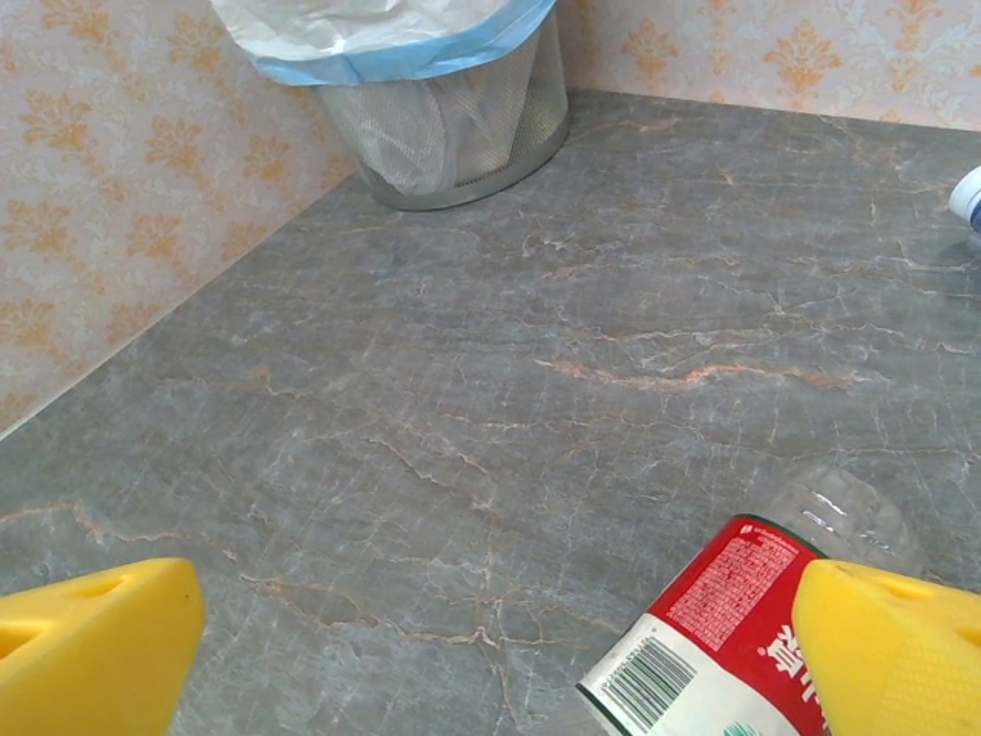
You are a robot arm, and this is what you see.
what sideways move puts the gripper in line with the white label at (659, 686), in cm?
Right 5.2 centimeters.
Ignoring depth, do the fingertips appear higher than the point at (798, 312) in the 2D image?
No.
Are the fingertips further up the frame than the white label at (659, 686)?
Yes.
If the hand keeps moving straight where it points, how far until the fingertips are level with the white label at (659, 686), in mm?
58 millimeters.
